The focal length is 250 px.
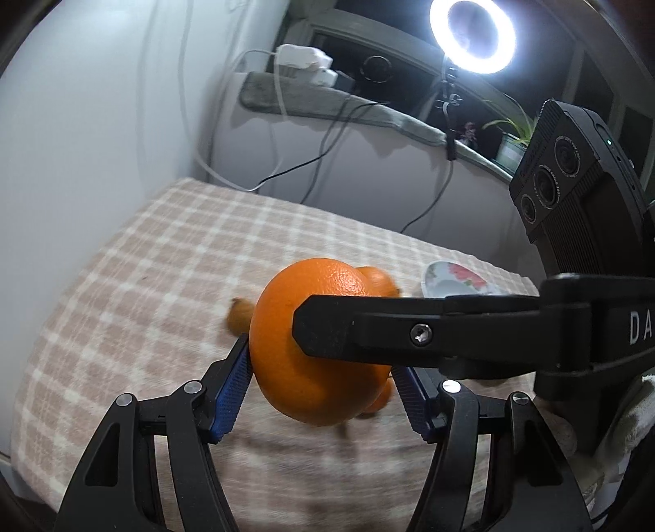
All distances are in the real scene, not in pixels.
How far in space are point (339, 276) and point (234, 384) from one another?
5.9 cm

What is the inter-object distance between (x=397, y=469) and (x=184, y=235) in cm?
31.3

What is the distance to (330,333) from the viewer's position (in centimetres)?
7.0

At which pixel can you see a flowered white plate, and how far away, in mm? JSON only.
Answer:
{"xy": [455, 280], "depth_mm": 323}

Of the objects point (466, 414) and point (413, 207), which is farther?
point (413, 207)

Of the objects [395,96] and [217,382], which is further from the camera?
[395,96]

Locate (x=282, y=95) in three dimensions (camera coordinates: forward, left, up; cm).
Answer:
(39.5, 7.8, 34.0)

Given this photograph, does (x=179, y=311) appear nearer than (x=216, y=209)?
Yes

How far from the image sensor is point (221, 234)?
282 millimetres

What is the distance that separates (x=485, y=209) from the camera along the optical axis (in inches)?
21.44

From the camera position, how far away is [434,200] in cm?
54.3

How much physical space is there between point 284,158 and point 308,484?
53.5 centimetres

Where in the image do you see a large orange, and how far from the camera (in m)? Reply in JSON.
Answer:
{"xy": [315, 369], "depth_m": 0.085}

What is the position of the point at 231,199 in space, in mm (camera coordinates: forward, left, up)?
(348, 135, 109)

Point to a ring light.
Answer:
(473, 34)

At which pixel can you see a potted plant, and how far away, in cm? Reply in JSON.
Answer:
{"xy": [511, 141], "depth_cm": 48.7}

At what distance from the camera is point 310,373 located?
84 mm

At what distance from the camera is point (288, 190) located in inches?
21.31

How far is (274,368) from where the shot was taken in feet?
0.289

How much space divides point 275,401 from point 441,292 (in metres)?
0.279

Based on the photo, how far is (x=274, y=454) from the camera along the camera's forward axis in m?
0.129
